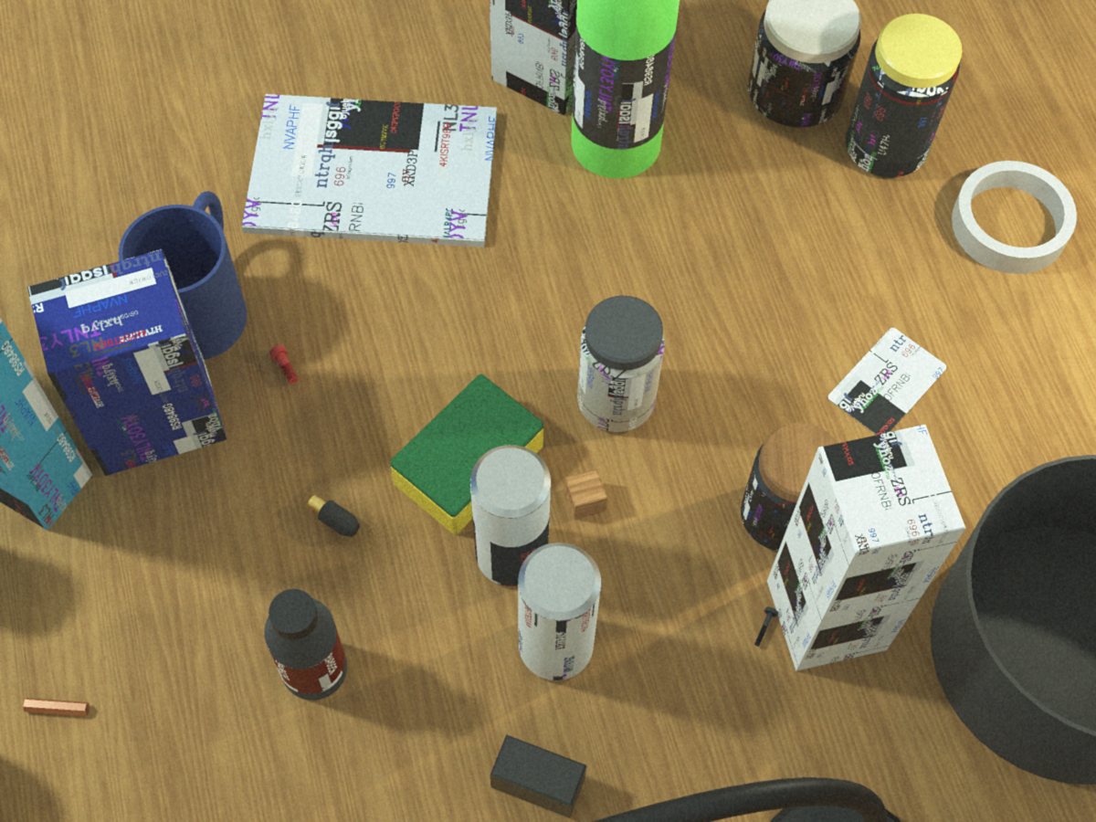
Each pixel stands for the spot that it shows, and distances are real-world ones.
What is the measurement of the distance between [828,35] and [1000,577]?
0.449 m

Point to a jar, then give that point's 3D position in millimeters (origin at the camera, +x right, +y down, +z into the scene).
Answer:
(620, 363), at (51, -33, 1094)

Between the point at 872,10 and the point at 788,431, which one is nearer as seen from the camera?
the point at 788,431

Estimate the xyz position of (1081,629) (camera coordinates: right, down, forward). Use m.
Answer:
(0.384, 0.157, 1.119)

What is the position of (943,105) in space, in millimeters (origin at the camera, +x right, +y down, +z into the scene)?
(312, -241, 1228)

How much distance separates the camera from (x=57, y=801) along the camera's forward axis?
1056 mm

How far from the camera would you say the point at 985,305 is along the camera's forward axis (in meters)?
1.247

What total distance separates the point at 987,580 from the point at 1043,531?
0.061 meters

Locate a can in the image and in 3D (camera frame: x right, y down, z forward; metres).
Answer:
(557, 610), at (0.006, 0.126, 0.983)

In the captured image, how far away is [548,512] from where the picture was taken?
105.6 centimetres

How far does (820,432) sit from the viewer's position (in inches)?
42.50

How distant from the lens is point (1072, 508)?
3.693 feet

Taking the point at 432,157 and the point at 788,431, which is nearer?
the point at 788,431

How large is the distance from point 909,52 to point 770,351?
0.827ft

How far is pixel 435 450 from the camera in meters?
1.138

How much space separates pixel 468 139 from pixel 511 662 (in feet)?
1.487

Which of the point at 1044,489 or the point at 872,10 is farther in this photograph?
the point at 872,10

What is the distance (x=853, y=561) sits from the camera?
0.919 metres

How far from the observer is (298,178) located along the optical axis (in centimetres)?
128.2
